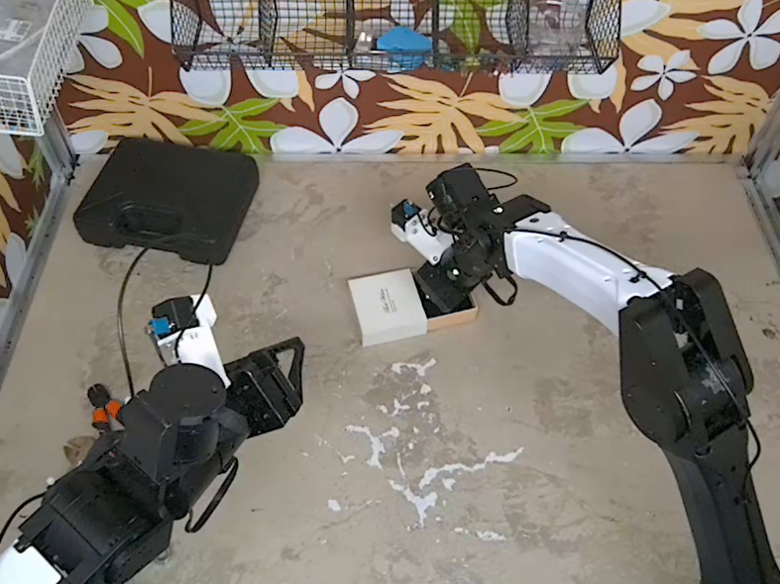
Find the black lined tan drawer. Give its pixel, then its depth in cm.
(463, 310), 100.8 cm
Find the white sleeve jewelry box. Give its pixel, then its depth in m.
(388, 305), 1.007 m
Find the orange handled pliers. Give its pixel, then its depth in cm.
(102, 408), 93.3 cm
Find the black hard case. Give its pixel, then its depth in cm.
(167, 195), 112.5 cm
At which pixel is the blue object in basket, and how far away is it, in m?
(405, 47), 0.956 m
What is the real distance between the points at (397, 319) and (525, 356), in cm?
18.1
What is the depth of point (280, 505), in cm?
87.0
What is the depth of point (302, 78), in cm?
113.8
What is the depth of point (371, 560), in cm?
83.3
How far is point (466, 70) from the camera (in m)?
0.953
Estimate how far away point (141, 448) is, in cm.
52.4
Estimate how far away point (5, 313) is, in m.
1.092
